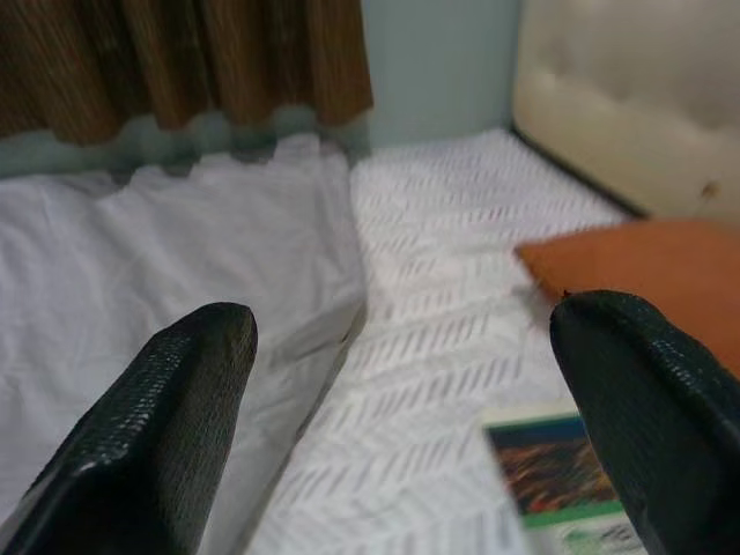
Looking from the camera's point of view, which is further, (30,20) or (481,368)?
(30,20)

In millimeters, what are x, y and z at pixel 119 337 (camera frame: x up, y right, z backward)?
(-67, -289, -527)

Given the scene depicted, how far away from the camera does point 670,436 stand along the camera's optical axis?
0.064 meters

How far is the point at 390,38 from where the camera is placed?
2.873 ft

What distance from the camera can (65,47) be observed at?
0.664m

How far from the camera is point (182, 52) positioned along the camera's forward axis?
762 mm

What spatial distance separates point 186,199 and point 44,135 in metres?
0.313

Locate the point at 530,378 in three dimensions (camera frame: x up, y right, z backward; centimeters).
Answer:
(-10.2, 15.7, -46.9)

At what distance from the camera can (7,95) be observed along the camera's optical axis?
0.780 metres

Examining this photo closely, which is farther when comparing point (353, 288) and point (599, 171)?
point (599, 171)

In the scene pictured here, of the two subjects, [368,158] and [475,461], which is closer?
[475,461]

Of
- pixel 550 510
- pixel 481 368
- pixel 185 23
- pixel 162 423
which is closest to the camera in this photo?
pixel 162 423

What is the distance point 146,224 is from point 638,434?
0.781 metres

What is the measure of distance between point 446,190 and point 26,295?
0.641m

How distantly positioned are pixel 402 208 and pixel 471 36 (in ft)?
1.303

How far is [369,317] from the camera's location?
567mm

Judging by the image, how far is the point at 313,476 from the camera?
39.7cm

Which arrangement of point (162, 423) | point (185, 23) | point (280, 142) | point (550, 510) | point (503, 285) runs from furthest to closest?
1. point (280, 142)
2. point (185, 23)
3. point (503, 285)
4. point (550, 510)
5. point (162, 423)

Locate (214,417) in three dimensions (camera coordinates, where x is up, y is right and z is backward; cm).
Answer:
(-2.4, -2.7, -7.8)

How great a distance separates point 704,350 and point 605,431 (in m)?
0.022

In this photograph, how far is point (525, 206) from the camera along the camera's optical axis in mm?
755

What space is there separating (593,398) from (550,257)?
444 mm

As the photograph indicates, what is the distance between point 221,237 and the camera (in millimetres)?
695
